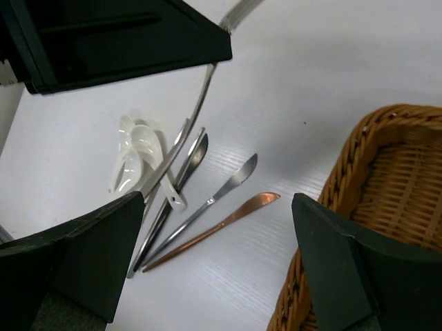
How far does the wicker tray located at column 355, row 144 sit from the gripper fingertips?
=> Approximately 12.9cm
